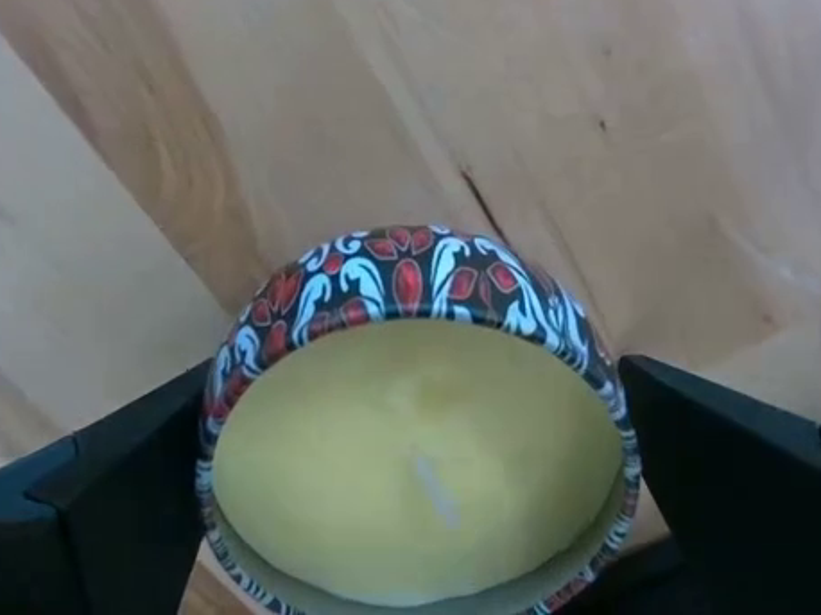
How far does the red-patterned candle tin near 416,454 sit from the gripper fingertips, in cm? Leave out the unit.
1.3
